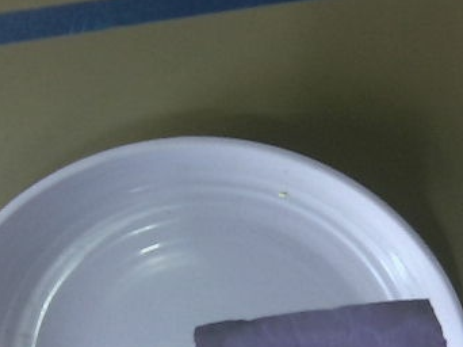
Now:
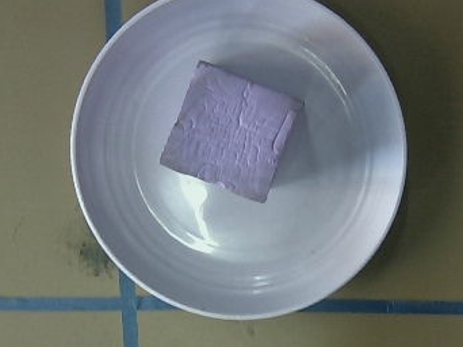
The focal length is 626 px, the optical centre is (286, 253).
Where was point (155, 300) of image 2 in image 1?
out of view
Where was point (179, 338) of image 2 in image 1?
out of view
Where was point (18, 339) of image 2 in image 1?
out of view
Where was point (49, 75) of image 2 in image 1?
out of view
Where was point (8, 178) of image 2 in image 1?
out of view
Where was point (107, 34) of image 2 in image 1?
out of view
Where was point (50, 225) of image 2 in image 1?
out of view
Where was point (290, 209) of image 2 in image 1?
out of view
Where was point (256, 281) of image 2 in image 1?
out of view
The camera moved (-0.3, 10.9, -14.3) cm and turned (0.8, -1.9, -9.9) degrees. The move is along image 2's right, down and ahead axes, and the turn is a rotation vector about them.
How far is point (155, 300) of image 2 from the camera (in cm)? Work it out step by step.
In image 1: out of view, so can't triangulate
Estimated depth ≈ 41.7 cm
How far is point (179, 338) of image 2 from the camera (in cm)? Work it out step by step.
In image 1: out of view, so can't triangulate
Estimated depth ≈ 42.4 cm
